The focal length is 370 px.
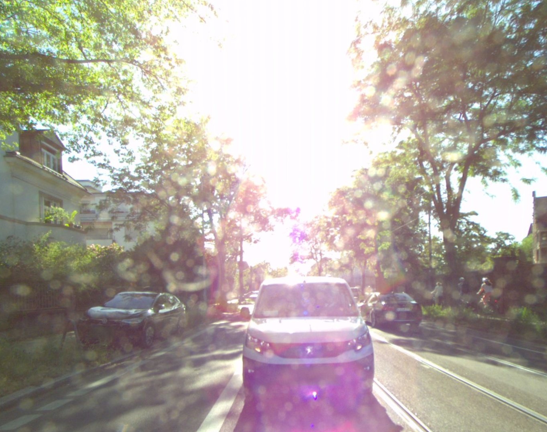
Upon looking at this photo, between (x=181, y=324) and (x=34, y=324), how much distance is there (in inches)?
179

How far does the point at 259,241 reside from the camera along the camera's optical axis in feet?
136

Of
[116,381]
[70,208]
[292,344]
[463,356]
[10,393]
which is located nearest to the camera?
[292,344]

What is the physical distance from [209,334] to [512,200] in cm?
1523

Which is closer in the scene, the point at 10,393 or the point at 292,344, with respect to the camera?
the point at 292,344

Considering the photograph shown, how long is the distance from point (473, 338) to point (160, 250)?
22.3m

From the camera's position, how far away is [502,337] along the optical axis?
1038 centimetres

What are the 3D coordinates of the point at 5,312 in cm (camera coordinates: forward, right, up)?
(1105, -778, -290)

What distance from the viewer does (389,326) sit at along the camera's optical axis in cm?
1203

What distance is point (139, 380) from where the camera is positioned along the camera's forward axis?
275 inches

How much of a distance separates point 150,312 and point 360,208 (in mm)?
17710

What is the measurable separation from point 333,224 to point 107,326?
130 ft

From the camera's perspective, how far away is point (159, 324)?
1109cm

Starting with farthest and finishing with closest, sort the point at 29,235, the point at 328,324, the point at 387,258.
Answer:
the point at 387,258
the point at 29,235
the point at 328,324

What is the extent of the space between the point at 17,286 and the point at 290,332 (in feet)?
35.5

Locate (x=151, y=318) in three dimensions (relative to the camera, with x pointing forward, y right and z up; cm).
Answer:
(1042, -344, -297)

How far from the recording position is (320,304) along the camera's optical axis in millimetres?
6279

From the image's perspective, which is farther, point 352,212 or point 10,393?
point 352,212

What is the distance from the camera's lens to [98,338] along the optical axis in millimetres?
9564

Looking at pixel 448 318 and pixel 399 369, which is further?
pixel 448 318

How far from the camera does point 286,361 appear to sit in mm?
4111

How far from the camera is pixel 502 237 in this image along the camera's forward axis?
71.1 metres

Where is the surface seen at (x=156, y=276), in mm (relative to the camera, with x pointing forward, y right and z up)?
(28795, -8907, -4823)
